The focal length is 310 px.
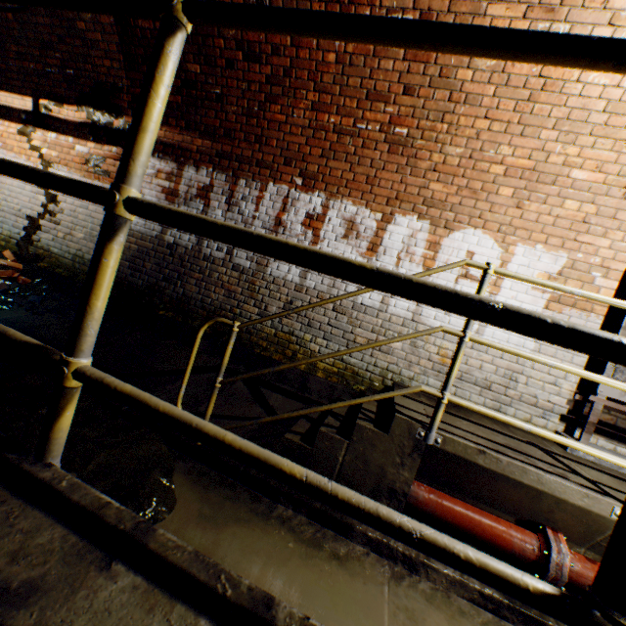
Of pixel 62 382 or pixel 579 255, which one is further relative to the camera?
pixel 579 255

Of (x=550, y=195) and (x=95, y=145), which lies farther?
(x=95, y=145)

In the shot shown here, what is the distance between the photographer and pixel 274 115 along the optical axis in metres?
3.89

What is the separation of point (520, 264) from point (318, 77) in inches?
120

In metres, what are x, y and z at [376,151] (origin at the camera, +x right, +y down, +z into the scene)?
(0.73, -1.88, 3.63)

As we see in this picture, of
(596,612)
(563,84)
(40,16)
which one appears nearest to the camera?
(596,612)

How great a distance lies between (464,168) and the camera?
3.40 meters

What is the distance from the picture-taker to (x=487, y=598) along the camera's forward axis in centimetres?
210

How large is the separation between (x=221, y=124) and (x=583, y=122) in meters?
4.00

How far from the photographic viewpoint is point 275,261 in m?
4.09

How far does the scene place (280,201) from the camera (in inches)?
160

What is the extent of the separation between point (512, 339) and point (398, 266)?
146cm

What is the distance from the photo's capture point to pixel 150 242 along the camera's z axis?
4.59 m

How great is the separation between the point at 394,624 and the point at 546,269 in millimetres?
3371

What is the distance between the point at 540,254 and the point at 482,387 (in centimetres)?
155

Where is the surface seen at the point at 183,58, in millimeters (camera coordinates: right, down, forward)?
(-1644, -3232, 3971)

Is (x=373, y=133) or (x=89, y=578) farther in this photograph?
(x=373, y=133)

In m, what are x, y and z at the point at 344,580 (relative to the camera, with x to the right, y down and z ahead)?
(0.20, 1.68, 1.97)

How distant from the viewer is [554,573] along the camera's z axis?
200 centimetres

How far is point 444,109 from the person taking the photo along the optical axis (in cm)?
325

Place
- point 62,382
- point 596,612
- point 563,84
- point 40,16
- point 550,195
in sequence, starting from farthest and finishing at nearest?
point 40,16 → point 550,195 → point 563,84 → point 62,382 → point 596,612

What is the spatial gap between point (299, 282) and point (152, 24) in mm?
3669

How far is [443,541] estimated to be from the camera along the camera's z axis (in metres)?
0.59
